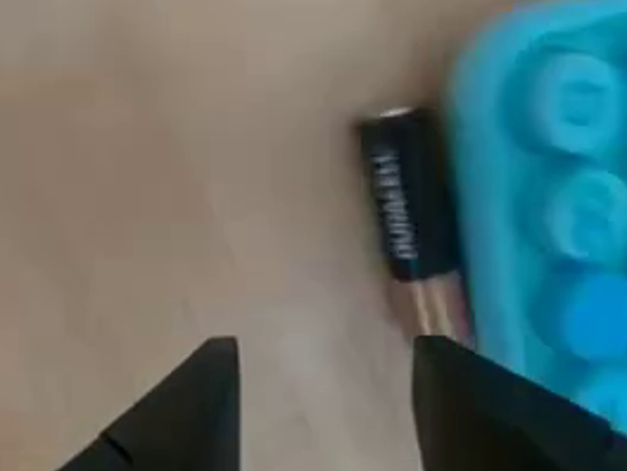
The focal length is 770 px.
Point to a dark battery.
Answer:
(407, 220)

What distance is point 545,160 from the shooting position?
133mm

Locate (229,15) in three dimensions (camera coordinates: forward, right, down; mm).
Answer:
(136, -15, -39)

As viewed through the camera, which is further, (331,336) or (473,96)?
(331,336)

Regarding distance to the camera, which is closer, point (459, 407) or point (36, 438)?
point (459, 407)

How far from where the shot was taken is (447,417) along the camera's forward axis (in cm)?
9.1

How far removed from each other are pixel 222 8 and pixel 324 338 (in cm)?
6.7

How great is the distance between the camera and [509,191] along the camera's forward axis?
0.14 m

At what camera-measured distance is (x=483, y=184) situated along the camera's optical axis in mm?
137

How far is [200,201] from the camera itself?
0.14 metres

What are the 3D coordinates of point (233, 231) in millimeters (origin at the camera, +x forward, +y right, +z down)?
(146, -15, -1)

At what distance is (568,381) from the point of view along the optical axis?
0.469 ft

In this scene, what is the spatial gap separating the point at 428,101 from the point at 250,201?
0.126 ft

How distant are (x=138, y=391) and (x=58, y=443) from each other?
0.76 inches

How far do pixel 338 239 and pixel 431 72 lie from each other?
0.118ft

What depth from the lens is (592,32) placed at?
13.0 cm

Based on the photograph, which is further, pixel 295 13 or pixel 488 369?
pixel 295 13

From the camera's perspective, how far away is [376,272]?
0.507 feet
